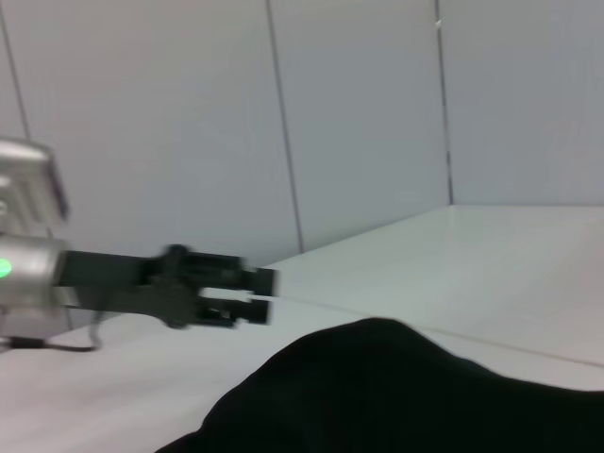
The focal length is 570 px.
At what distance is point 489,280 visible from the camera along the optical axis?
691 millimetres

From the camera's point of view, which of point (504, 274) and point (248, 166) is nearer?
point (504, 274)

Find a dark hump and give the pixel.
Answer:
(396,395)

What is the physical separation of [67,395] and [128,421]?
106 millimetres

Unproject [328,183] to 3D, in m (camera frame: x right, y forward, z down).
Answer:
(0.038, 1.025, -0.080)

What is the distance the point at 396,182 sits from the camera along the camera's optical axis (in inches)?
44.16

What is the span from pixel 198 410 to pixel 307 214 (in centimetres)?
57.3

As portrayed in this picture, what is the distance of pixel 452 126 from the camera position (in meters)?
1.174

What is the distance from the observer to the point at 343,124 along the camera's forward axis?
3.367 ft

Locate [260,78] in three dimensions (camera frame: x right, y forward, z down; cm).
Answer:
(-7.6, 91.7, -23.9)

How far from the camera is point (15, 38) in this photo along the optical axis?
0.715 metres

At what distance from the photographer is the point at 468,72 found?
1.114m

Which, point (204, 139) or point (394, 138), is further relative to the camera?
point (394, 138)

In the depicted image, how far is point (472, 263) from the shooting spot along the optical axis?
0.778 metres

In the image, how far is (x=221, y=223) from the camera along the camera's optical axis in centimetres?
91.1

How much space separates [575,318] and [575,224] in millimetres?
425

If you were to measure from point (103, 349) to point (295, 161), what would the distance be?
463 millimetres

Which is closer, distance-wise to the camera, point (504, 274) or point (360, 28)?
point (504, 274)
